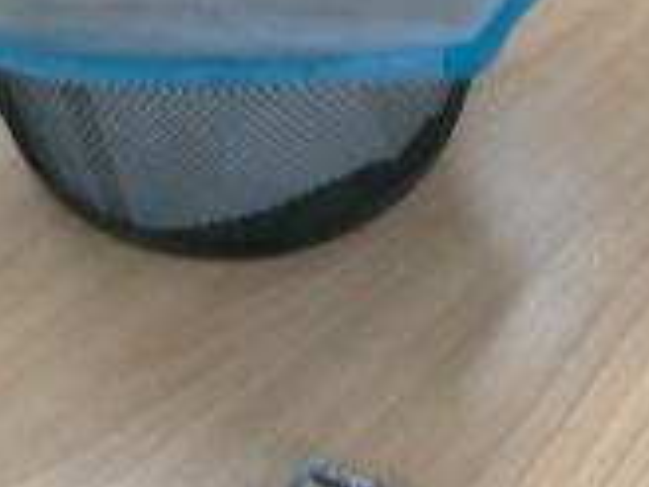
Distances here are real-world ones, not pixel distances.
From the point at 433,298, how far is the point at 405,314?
12 millimetres

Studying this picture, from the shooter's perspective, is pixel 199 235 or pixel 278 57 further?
pixel 199 235

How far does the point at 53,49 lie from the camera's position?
0.191 meters

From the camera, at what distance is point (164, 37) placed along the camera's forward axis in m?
0.186

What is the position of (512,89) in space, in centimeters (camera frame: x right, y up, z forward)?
(7.7, 6.4, 35.8)

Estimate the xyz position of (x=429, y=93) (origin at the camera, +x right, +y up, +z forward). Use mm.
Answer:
(35, 51, 292)

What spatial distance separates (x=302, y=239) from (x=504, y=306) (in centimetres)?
7.4

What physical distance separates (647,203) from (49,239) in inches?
8.77

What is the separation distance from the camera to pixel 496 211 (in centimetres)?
32.5

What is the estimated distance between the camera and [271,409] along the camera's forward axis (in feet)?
0.920

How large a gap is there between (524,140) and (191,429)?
0.171 meters

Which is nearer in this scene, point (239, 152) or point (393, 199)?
point (239, 152)

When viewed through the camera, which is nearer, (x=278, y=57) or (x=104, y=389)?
(x=278, y=57)

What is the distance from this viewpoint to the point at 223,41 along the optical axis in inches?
7.38

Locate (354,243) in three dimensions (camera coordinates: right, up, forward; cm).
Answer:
(1.0, 0.0, 31.6)

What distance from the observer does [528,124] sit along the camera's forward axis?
0.348 metres

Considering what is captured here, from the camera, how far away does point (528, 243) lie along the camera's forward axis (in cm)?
31.8

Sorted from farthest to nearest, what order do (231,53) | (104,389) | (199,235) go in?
1. (199,235)
2. (104,389)
3. (231,53)

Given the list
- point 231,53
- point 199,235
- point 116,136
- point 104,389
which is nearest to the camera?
point 231,53

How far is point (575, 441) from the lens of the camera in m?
0.280

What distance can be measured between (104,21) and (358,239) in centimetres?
15.5

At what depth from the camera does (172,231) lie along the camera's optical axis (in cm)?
30.2

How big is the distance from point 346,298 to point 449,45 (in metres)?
0.125
